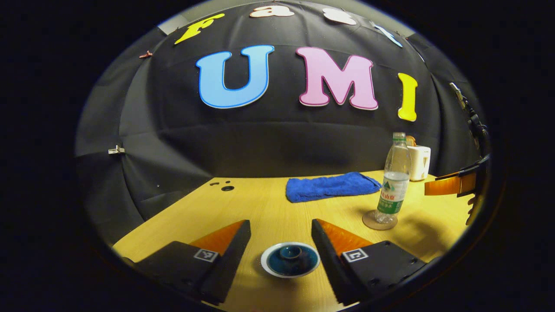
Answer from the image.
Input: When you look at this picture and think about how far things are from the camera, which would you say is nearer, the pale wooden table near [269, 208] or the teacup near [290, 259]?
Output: The teacup.
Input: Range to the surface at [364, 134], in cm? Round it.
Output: ~50 cm.
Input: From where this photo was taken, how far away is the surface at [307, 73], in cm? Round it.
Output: ~41 cm.
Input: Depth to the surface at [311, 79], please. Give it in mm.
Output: ~420 mm.
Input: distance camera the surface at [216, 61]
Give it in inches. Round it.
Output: ~15 in.
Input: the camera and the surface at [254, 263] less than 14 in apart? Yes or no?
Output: Yes.
